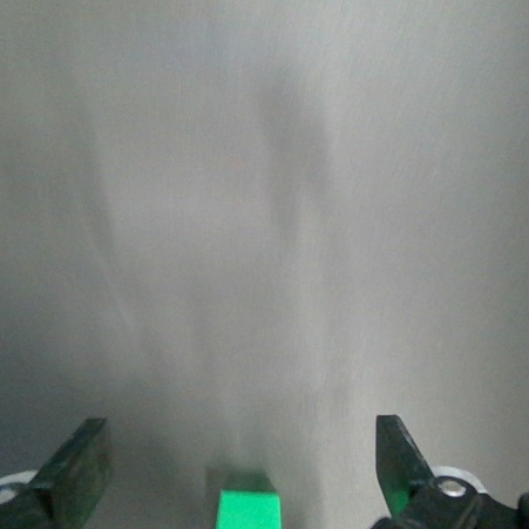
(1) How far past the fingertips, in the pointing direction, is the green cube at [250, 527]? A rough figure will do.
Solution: 3 in along the approach axis.
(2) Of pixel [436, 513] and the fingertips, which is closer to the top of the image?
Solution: The fingertips are nearer the top of the image than pixel [436, 513].
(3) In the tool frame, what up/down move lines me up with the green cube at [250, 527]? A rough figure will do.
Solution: You'd move 3 in down.
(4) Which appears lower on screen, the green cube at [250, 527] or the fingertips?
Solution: The green cube at [250, 527] is lower in the image.
